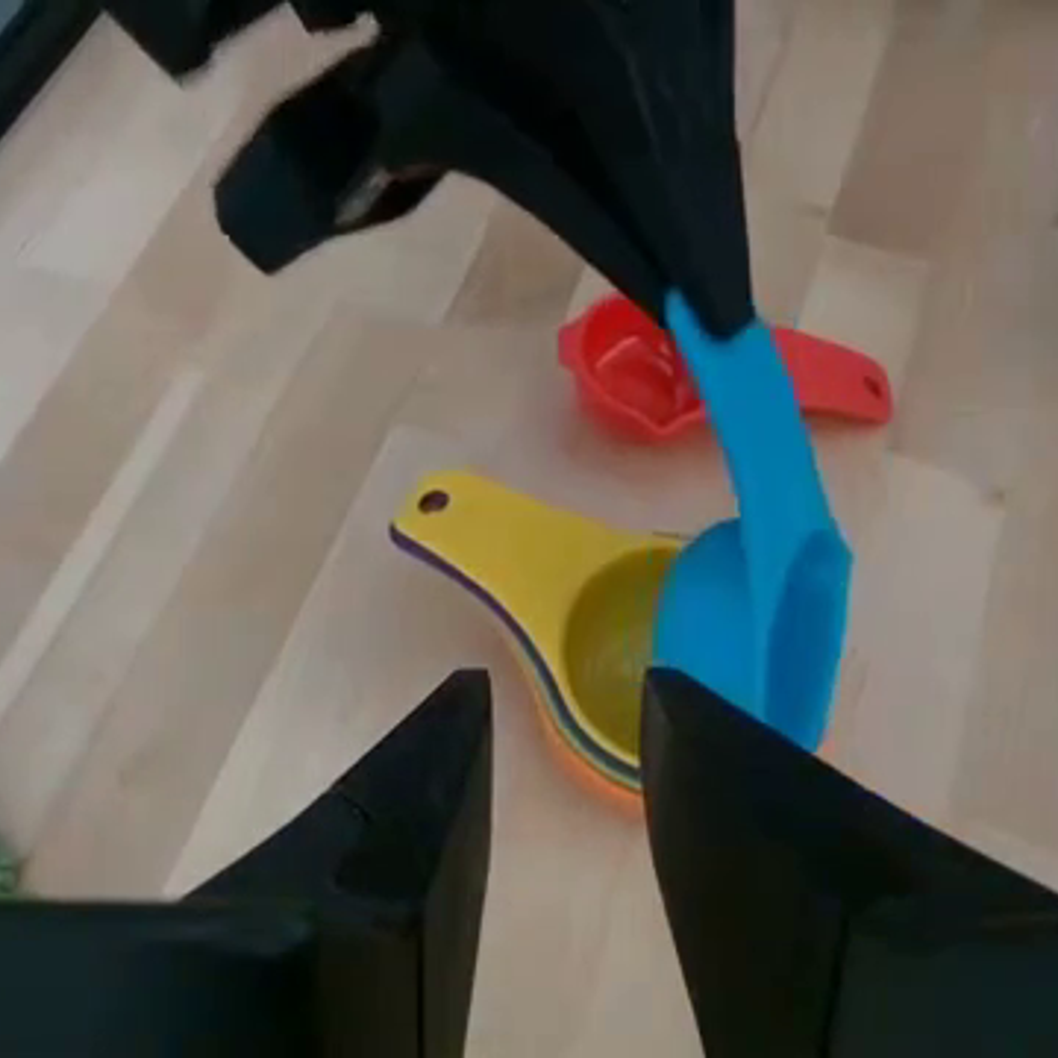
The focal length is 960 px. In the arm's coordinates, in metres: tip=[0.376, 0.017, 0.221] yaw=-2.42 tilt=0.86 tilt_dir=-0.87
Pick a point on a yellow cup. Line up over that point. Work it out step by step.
Yellow cup: at (542, 592)
Where the gripper would land: (494, 936)
Gap right in the picture ≈ 0.013 m
Gap up in the picture ≈ 0.087 m
Picture right, in the arm's axes = (cos(yaw), sin(yaw)) = (cos(-2.42), sin(-2.42)) = (-0.751, -0.661)
Picture up, in the arm's axes = (-sin(yaw), cos(yaw)) = (0.661, -0.751)
Move = gap right · picture right + gap up · picture up = 0.013 · (-0.751, -0.661) + 0.087 · (0.661, -0.751) = (0.048, -0.074) m
Goal = tip + move = (0.376, 0.017) + (0.048, -0.074) = (0.424, -0.057) m
Distance to move = √(0.048² + (-0.074)²) = 0.088 m
Lined up before the move (within 0.02 m)? 0.088 ≥ 0.02, so no
